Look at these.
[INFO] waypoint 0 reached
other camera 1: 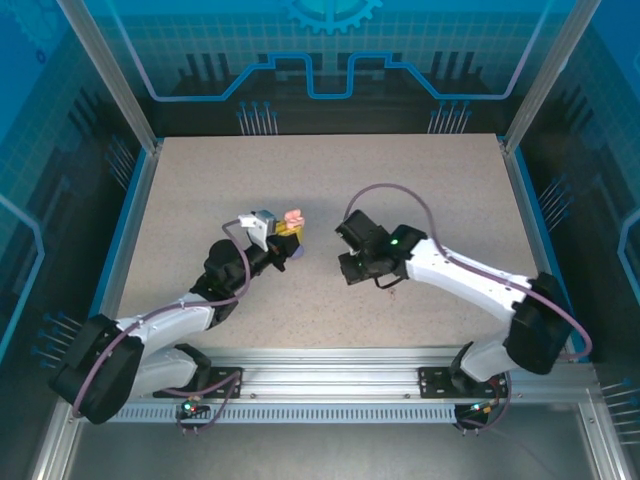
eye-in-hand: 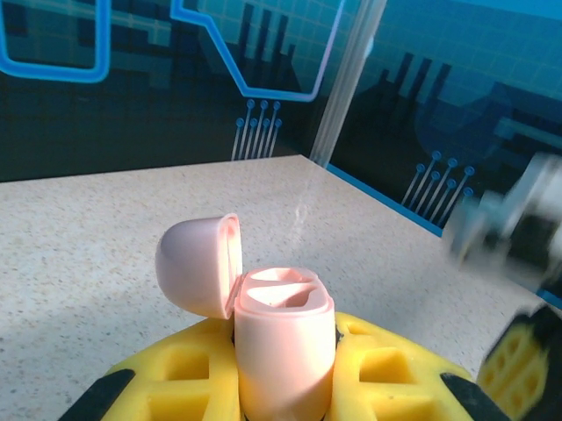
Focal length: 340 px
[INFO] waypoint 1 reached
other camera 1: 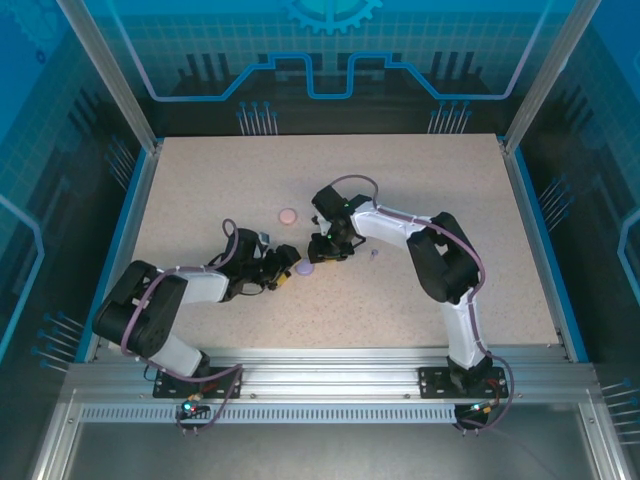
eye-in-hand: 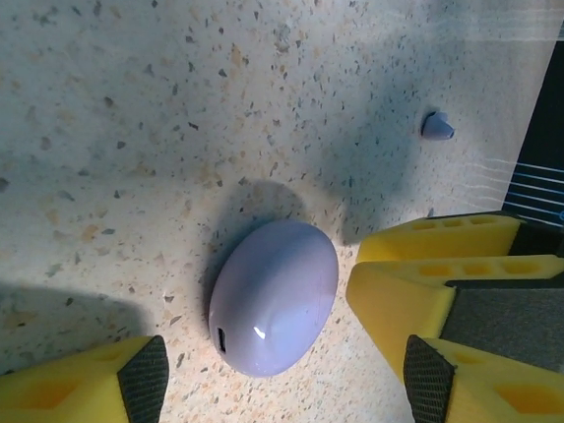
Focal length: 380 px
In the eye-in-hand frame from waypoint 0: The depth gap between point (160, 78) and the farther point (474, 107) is 11.5cm.
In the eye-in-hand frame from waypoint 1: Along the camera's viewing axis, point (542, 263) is 10.9cm out.
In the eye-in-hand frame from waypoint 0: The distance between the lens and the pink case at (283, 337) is 6.0cm.
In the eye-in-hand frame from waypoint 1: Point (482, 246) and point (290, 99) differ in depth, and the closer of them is point (290, 99).
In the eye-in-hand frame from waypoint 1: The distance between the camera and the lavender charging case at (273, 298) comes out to 10.1cm.
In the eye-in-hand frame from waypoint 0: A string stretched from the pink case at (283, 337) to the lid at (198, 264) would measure 2.1cm.
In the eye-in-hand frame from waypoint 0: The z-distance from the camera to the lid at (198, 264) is 6.6cm.
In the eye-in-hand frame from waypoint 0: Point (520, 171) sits 62.2cm from the camera.
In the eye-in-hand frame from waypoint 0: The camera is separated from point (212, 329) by 7.7cm.
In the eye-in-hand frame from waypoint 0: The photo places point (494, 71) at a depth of 62.4cm.
